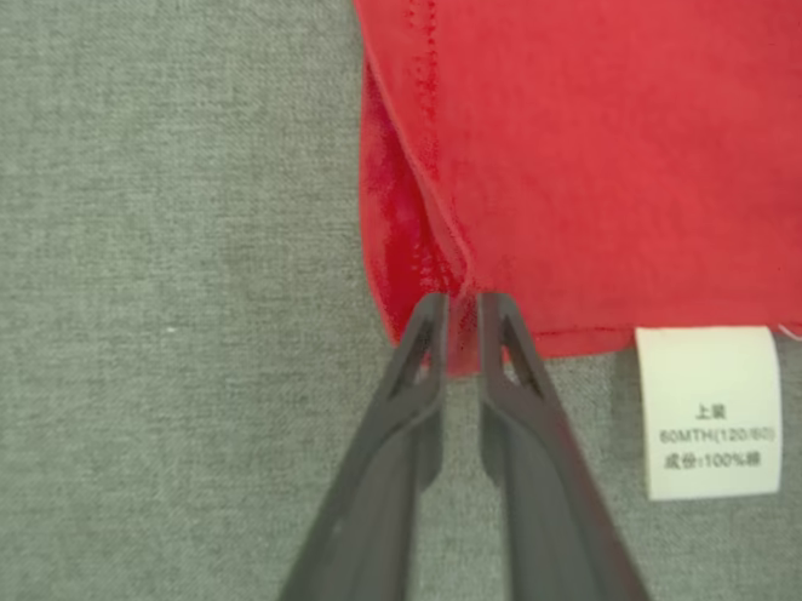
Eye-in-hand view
Please give distance of the white care label at <708, 365> from the garment at <800, 72>.
a) 12 centimetres
b) 7 centimetres
b) 7 centimetres
How far does the camera sit from the garment at <800, 72>?
a) 3 centimetres
b) 25 centimetres
c) 6 centimetres
d) 12 centimetres
d) 12 centimetres
Verify: width of the white care label at <708, 365> > 5 centimetres?
a) No
b) Yes
a) No
Find the depth of the white care label at <708, 365>.
a) 7 centimetres
b) 11 centimetres
b) 11 centimetres
